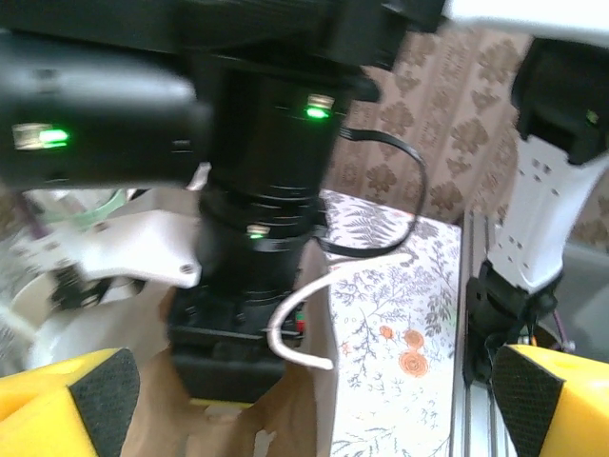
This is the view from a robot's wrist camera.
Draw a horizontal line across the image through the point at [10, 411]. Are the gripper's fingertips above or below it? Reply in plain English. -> In the image, the gripper's fingertips are above the point at [10, 411].
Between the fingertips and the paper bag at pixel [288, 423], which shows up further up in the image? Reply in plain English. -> The fingertips are further up in the image.
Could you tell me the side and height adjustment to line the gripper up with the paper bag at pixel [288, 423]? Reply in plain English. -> Shift 13 mm to the left and 122 mm down.
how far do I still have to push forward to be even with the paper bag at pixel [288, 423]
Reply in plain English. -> Approximately 74 mm.
